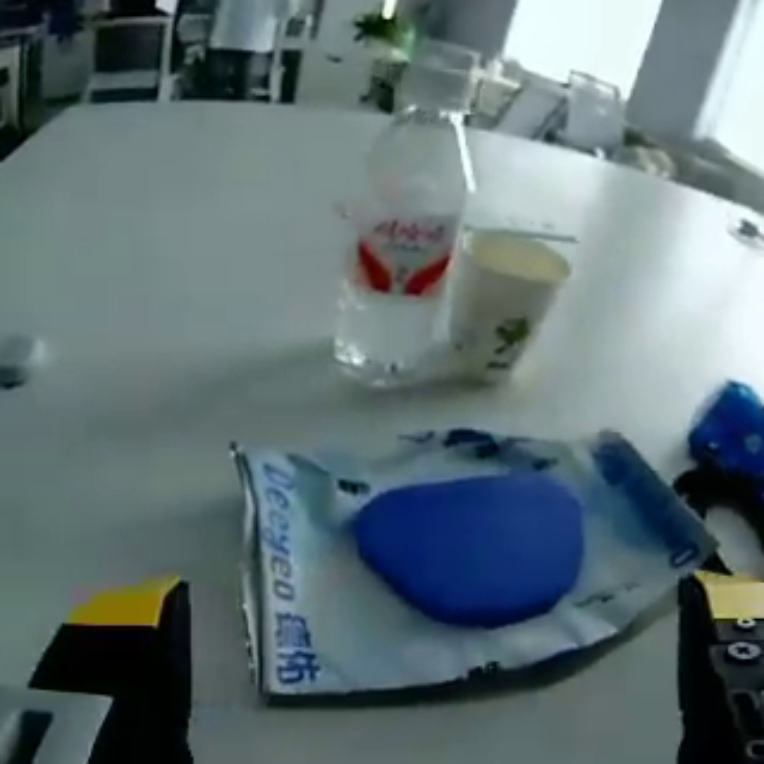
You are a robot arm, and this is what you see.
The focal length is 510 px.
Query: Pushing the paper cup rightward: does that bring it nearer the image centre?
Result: no
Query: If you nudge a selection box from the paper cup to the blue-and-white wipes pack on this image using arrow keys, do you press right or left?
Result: left
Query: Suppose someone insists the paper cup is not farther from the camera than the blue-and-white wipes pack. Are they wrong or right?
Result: wrong
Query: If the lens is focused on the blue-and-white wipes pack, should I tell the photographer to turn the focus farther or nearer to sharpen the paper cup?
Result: farther
